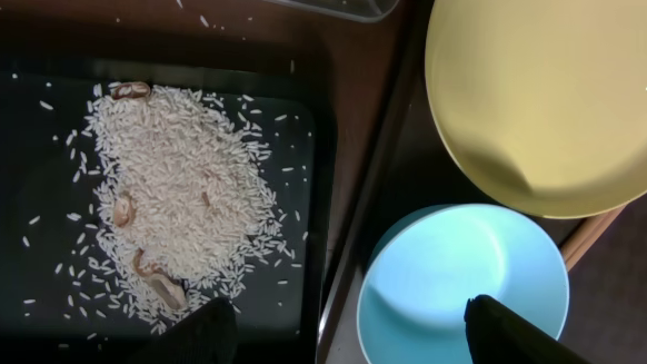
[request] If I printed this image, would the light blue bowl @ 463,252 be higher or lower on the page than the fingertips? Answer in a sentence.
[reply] In the image, the light blue bowl @ 463,252 appears higher than the fingertips.
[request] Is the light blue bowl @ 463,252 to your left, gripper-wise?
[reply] no
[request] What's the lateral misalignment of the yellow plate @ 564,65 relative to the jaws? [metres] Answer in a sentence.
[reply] The left-right offset of the yellow plate @ 564,65 with respect to the end effector is 0.13 metres right.
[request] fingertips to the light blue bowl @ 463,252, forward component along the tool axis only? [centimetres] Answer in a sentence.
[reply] The axial distance from the jaws to the light blue bowl @ 463,252 is 12 centimetres.
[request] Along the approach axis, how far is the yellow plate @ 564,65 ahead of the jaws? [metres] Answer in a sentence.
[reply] The approach depth from the fingertips to the yellow plate @ 564,65 is about 0.16 metres.
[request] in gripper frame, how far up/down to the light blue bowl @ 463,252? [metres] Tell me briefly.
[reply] It's 0.07 metres down in the gripper's frame.
